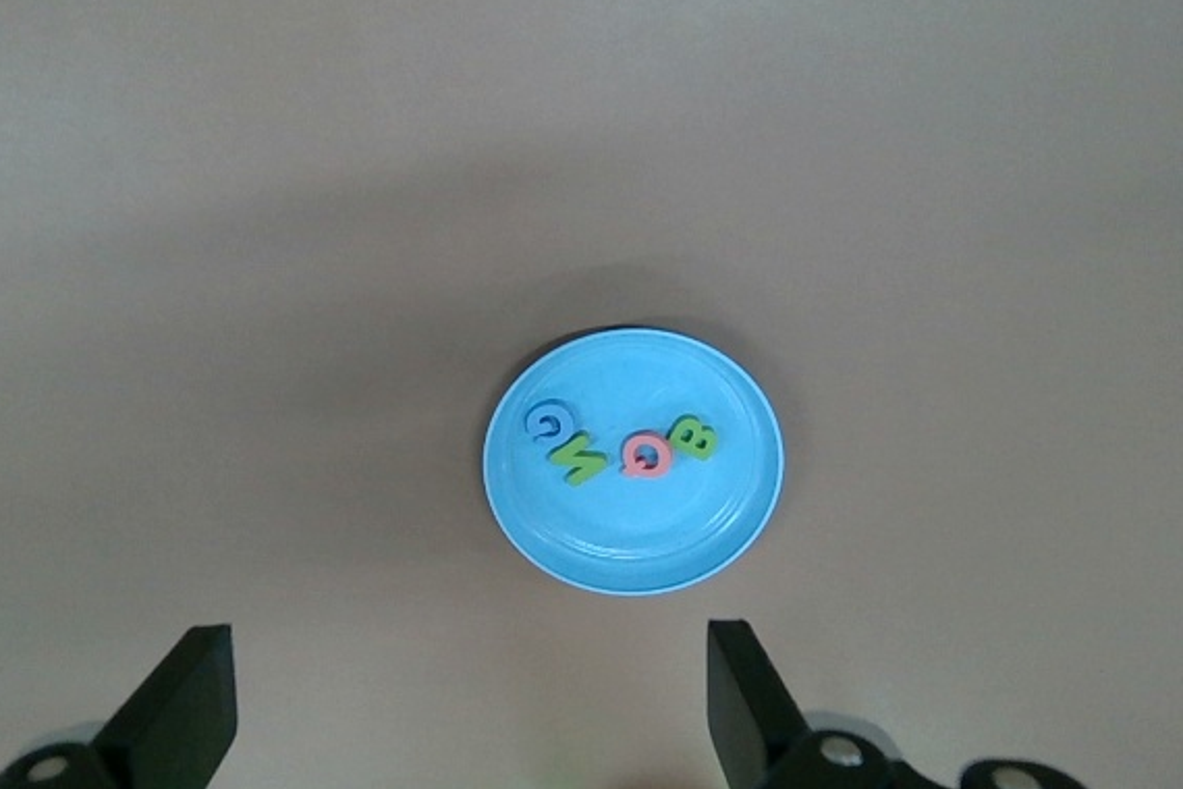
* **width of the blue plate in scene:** 19.8 cm
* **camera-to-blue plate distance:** 54.5 cm
